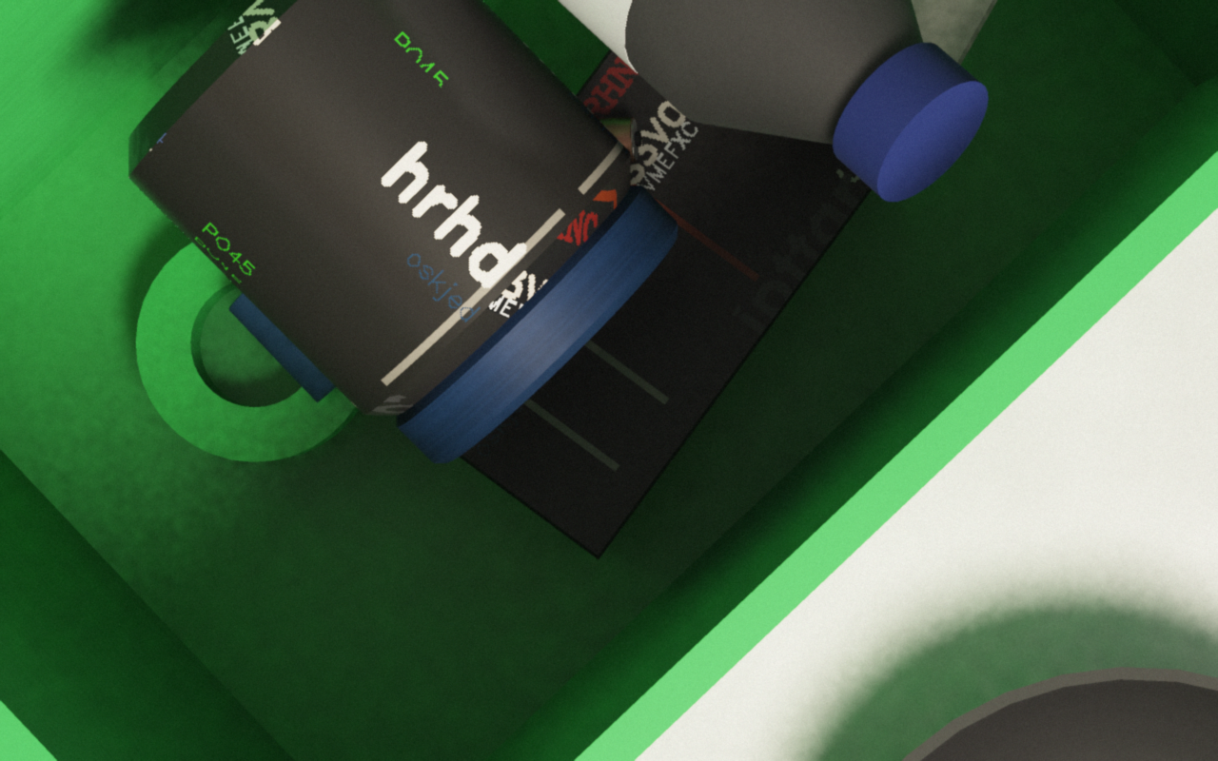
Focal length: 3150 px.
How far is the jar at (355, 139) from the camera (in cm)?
64.5
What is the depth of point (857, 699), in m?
0.80
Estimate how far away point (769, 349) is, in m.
0.80
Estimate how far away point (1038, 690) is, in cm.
76.1
